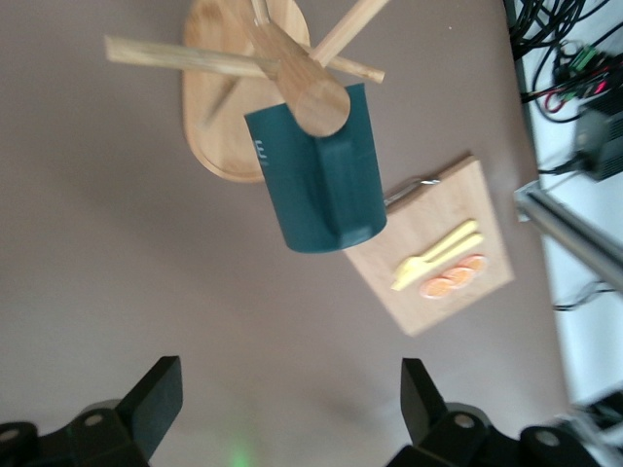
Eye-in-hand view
From this vantage point, how far off is the cup at [321, 186]?
[a] 19.1 cm
[b] 9.3 cm
[c] 39.3 cm
[d] 80.8 cm
[a]
distance the cup at [321, 186] and pixel [547, 120]
[a] 99.9 cm
[b] 53.7 cm
[c] 185.9 cm
[d] 28.8 cm
[b]
Going by depth from the camera, is pixel [539, 251] the nearer one relative to pixel [547, 120]?
[a] Yes
[b] No
[b]
Does pixel [394, 74] fall at a range of less than 20 cm from the camera?
[a] No
[b] Yes
[a]
What depth does the camera see pixel [236, 113] at?
[a] 42.8 cm
[b] 19.8 cm
[a]
